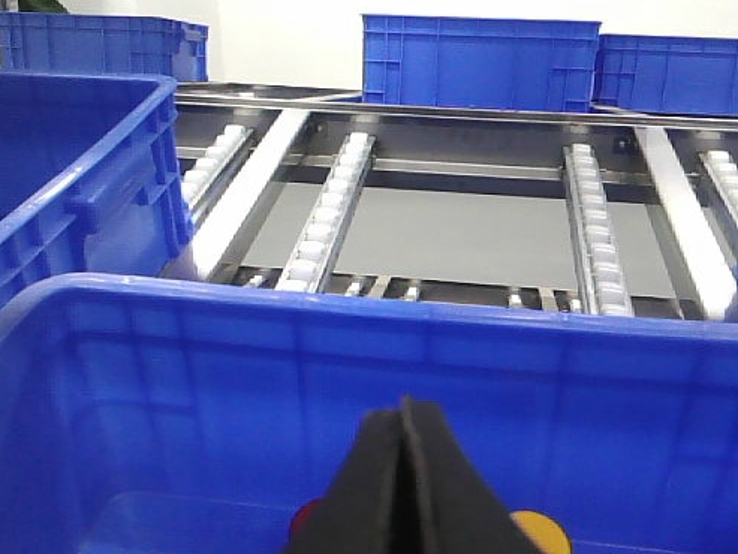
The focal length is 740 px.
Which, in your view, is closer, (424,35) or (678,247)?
(678,247)

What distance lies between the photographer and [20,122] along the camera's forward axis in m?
0.718

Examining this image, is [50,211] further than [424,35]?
No

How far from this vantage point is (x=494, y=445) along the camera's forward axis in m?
0.414

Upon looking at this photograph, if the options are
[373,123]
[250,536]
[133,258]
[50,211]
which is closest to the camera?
[250,536]

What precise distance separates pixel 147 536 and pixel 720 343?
343mm

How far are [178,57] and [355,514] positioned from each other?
1.931 m

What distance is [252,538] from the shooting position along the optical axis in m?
0.454

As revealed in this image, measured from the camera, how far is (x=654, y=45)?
161.8cm

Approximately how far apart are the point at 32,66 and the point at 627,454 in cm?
177.0

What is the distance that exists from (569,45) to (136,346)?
1122mm

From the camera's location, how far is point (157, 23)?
1776 mm

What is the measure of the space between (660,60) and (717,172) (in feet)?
2.622

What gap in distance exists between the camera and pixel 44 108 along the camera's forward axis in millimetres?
707

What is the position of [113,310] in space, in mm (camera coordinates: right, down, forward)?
(-137, 18, 402)

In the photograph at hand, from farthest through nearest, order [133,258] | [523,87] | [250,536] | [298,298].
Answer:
[523,87] > [133,258] > [250,536] > [298,298]

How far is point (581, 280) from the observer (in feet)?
2.354

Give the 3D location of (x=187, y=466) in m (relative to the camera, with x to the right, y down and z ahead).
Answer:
(-0.112, 0.117, 0.462)

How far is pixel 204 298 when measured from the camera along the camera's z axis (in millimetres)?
389

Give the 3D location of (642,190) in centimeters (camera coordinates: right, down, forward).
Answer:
(34.9, -11.0, 93.3)

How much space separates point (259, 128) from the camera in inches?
41.14

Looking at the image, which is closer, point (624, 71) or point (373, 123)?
point (373, 123)

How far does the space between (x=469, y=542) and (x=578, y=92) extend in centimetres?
136.2
